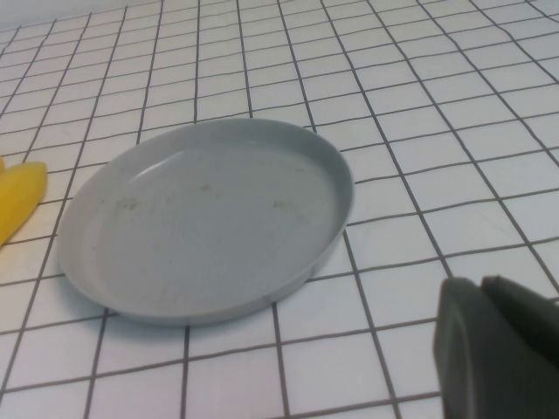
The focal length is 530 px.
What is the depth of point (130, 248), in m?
0.342
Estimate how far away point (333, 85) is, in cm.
47.4
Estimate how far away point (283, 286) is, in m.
0.283
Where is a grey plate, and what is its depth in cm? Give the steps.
Location: (205, 219)
Edge pixels: (58, 263), (354, 184)
Size in pixels = sqrt((354 - 58)^2 + (263 - 184)^2) = 306 px
Real size: about 18.8 cm
Depth = focal length * real size / size in pixels = 530 * 18.8 / 306 = 32.6 cm
